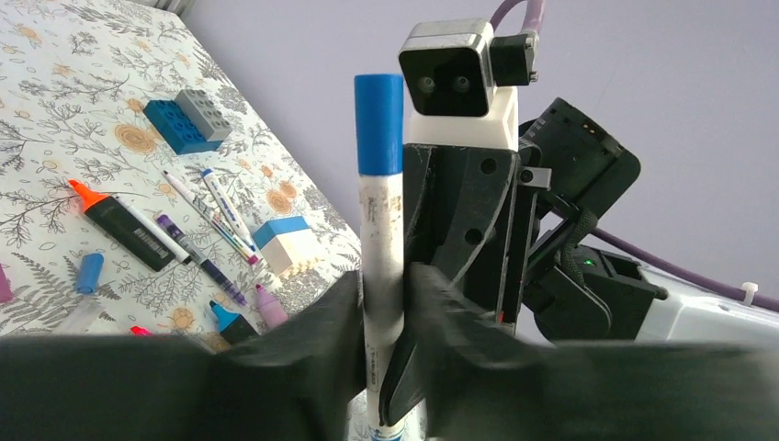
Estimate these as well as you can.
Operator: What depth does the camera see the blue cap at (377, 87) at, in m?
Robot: 0.116m.
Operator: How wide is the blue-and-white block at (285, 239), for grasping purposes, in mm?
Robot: 67mm.
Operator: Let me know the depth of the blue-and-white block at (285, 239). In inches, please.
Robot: 17.7in.
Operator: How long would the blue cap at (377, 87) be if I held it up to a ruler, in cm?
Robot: 3.0cm.
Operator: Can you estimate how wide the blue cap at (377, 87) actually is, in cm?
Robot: 1.4cm.
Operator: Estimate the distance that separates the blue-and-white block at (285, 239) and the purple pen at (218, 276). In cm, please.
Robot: 8.9cm.
